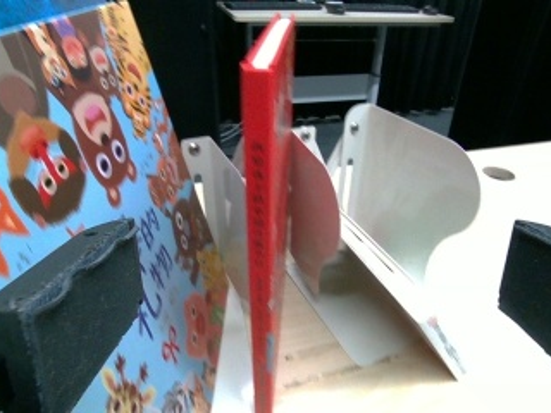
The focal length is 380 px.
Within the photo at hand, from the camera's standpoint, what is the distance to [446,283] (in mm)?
384

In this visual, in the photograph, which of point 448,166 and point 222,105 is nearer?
point 448,166

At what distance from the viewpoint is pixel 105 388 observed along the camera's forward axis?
0.156 metres

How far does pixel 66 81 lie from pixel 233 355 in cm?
23.7

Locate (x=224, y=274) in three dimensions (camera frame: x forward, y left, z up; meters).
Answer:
(0.365, 0.049, -0.066)

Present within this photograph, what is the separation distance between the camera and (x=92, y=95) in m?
0.184

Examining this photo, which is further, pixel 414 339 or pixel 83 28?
pixel 414 339

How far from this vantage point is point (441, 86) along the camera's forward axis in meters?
2.722

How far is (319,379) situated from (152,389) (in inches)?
5.80

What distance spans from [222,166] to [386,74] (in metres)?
2.547

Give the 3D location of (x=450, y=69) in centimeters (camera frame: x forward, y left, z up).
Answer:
(266.8, -127.5, 99.7)

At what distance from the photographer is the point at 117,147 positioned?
0.661 ft

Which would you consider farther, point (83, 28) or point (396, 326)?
point (396, 326)

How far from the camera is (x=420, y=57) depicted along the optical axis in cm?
255.7

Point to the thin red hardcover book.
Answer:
(267, 224)

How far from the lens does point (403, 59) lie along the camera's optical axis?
8.285ft

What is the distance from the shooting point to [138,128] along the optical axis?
0.228 m

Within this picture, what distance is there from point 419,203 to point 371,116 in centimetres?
9.2
